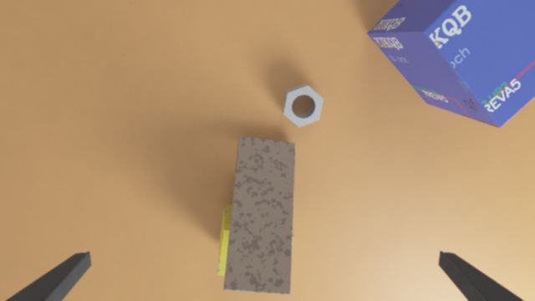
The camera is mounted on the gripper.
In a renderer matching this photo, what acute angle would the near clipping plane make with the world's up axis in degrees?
about 72 degrees
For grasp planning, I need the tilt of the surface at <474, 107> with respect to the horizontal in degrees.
about 90 degrees
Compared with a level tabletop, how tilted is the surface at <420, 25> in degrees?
about 90 degrees
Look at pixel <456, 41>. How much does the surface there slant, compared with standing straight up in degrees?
about 90 degrees
